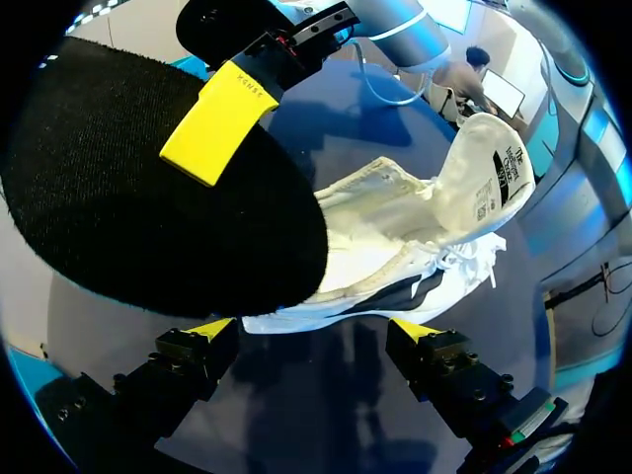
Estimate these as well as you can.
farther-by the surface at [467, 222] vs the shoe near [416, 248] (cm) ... 2.0
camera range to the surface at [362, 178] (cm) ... 12.2
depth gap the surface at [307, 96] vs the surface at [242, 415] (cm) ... 26.5
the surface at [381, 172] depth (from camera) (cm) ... 11.6
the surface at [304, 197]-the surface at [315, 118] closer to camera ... surface at [304, 197]
